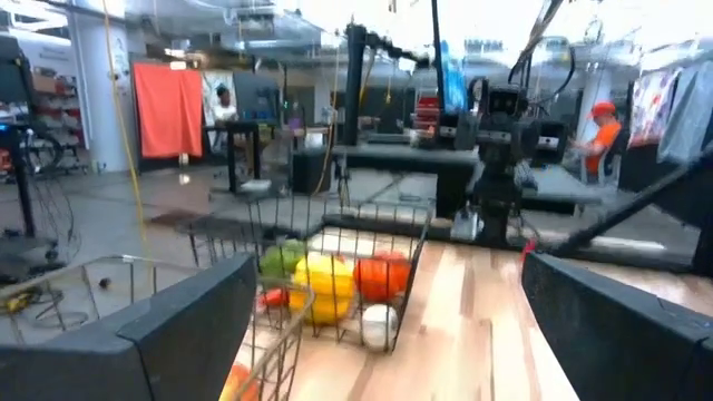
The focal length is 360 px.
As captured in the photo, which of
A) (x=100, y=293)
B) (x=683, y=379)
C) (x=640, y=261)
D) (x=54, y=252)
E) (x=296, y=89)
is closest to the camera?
(x=683, y=379)

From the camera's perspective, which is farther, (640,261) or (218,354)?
(640,261)

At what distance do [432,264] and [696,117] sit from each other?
4.25 metres

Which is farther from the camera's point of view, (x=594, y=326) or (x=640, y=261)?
(x=640, y=261)

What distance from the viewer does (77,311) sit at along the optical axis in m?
2.06

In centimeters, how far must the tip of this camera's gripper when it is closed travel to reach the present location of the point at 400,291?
40.7

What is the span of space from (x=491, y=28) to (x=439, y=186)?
341.9 cm

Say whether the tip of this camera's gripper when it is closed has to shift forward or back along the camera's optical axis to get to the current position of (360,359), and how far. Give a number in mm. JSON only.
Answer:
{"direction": "forward", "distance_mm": 285}

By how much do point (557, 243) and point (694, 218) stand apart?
9.05 inches

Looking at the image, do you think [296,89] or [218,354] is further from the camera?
[296,89]

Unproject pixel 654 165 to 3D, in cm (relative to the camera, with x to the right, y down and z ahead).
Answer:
(319.6, -42.2, 387.1)

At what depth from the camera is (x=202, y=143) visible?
561.3 cm

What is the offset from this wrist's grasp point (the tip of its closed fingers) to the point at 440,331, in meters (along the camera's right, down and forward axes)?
(0.091, 0.139, 0.339)

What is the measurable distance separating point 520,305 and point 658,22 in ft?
16.24

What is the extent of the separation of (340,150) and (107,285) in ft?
6.88

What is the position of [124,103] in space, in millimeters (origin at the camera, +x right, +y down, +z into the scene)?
(-3414, -1469, 5184)

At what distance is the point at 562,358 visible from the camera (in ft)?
0.29

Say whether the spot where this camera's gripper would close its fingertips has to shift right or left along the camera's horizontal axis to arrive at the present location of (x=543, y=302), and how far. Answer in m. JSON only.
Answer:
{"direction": "right", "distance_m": 0.039}

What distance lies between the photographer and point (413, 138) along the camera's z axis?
131.7 cm

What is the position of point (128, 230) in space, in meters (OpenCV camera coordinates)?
(-2.104, 0.234, 3.262)

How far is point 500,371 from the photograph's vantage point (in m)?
0.38

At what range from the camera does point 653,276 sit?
0.63 metres

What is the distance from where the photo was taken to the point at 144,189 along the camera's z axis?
4.74 meters

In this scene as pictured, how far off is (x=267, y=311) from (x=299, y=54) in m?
5.47

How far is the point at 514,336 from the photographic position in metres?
0.44

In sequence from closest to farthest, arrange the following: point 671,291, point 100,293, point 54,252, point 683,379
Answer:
1. point 683,379
2. point 671,291
3. point 100,293
4. point 54,252

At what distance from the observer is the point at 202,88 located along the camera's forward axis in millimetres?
5453
